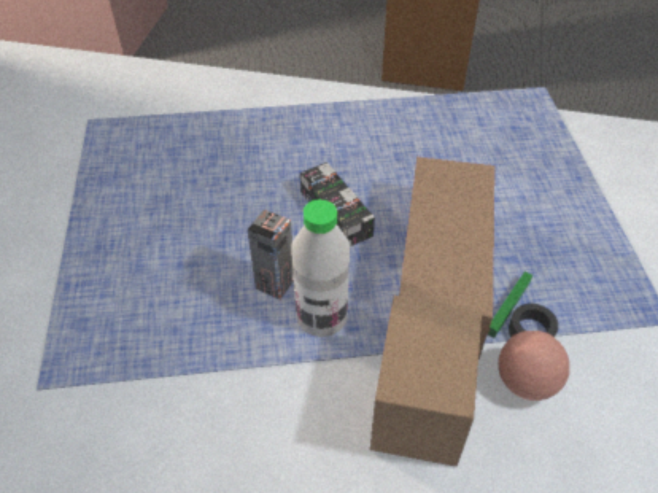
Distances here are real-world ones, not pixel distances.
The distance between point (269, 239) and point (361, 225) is 14.2 centimetres.
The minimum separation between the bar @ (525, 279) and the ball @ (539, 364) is 2.5 centimetres.
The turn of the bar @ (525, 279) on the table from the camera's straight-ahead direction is 36°.
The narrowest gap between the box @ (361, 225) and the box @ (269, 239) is 7.3 centimetres.
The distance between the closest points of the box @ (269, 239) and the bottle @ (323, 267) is 2.2 centimetres.
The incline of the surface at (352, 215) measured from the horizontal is 1°.
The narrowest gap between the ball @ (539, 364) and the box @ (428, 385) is 2.7 centimetres.
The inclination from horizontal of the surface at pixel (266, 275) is 90°.
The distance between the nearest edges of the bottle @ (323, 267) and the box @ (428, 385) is 5.3 centimetres.
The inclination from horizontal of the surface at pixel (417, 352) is 0°.
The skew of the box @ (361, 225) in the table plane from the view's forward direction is 30°.
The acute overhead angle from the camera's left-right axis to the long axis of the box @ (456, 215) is 80°.
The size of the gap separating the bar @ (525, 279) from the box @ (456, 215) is 0.6 centimetres.
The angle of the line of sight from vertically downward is 41°.
